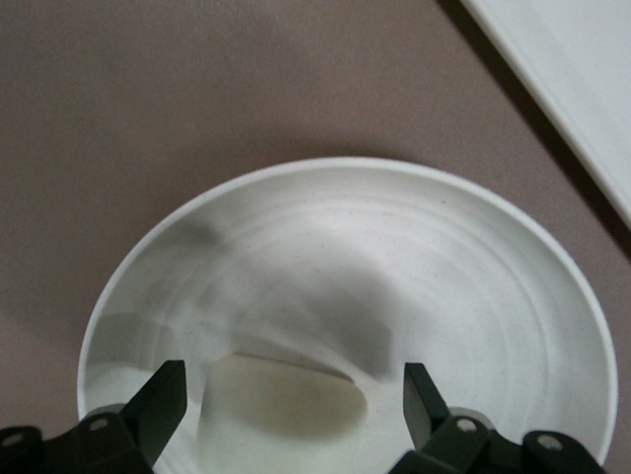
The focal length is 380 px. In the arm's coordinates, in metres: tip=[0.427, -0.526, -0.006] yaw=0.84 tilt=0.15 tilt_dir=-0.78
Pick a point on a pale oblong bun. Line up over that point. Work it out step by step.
Pale oblong bun: at (286, 398)
Where the gripper would land: (294, 385)
Error right in the picture ≈ -0.003 m
Error up in the picture ≈ -0.004 m
Picture right, in the arm's axes = (cos(yaw), sin(yaw)) = (cos(0.84), sin(0.84)) = (0.667, 0.745)
Picture up, in the arm's axes = (-sin(yaw), cos(yaw)) = (-0.745, 0.667)
Move = error right × picture right + error up × picture up = -0.003 × (0.667, 0.745) + (-0.004) × (-0.745, 0.667) = (0.001, -0.005) m
Goal = tip + move = (0.427, -0.526) + (0.001, -0.005) = (0.428, -0.531) m
Length of the move = √(0.001² + (-0.005)²) = 0.005 m
Lined up before moving (within 0.02 m)? 0.005 < 0.02, so yes
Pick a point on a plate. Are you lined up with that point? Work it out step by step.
Plate: at (395, 248)
Where the gripper would land: (294, 385)
Error right in the picture ≈ 0.042 m
Error up in the picture ≈ 0.061 m
Picture right, in the arm's axes = (cos(yaw), sin(yaw)) = (cos(0.84), sin(0.84)) = (0.667, 0.745)
Picture up, in the arm's axes = (-sin(yaw), cos(yaw)) = (-0.745, 0.667)
Move = error right × picture right + error up × picture up = 0.042 × (0.667, 0.745) + 0.061 × (-0.745, 0.667) = (-0.017, 0.072) m
Goal = tip + move = (0.427, -0.526) + (-0.017, 0.072) = (0.410, -0.454) m
Length of the move = √((-0.017)² + 0.072²) = 0.074 m
Lined up (within 0.02 m)? 0.074 ≥ 0.02, so no
